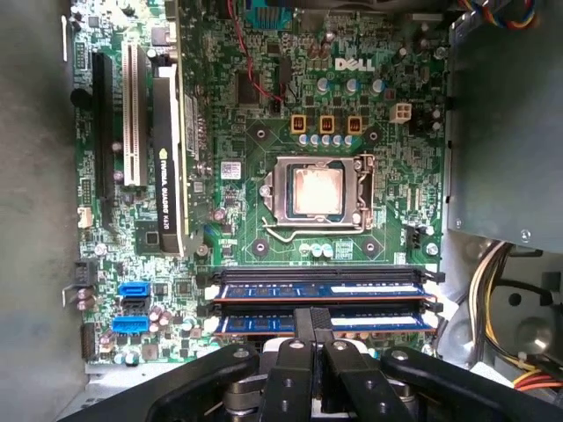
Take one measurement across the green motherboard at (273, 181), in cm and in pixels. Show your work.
Actual size ~ 24.4 cm
Opposite edges: (77, 181), (442, 181)
Size in pixels = 442 - 77 = 365 px
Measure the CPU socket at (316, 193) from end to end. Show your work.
Actual size ~ 7.5 cm
Opposite edges: (261, 195), (372, 192)
Size in pixels = sqrt((372 - 261)**2 + (195 - 192)**2) = 111 px
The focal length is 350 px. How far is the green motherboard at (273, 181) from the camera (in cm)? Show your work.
Distance from the camera = focal length * actual size / size in pixels = 350 * 24.4 / 365 = 23.4 cm
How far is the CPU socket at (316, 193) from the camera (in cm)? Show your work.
Distance from the camera = focal length * actual size / size in pixels = 350 * 7.5 / 111 = 23.6 cm
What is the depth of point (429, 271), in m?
0.229
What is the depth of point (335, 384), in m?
0.102
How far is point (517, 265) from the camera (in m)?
0.255
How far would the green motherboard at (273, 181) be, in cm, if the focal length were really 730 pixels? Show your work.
Distance from the camera = focal length * actual size / size in pixels = 730 * 24.4 / 365 = 48.8 cm
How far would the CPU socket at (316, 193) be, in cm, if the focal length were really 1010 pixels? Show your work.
Distance from the camera = focal length * actual size / size in pixels = 1010 * 7.5 / 111 = 68.2 cm
